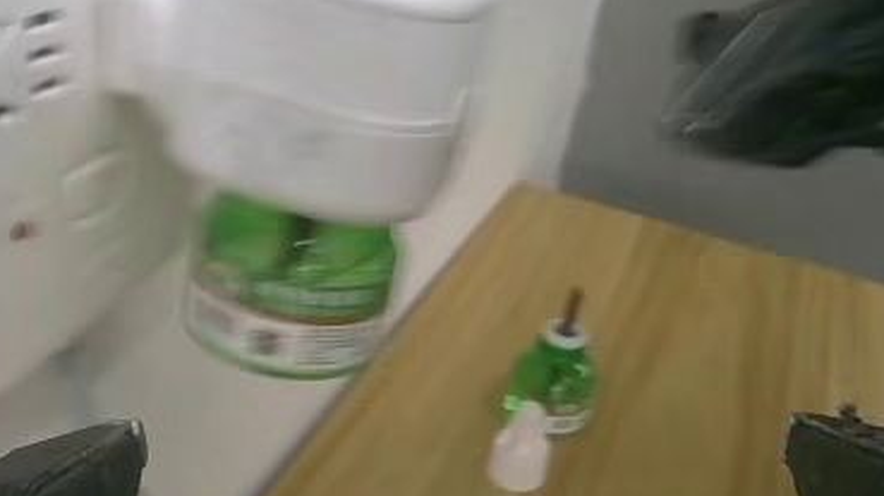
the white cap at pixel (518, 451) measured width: 2.7 cm
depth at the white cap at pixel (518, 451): 42.7 cm
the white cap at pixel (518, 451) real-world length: 4.3 cm
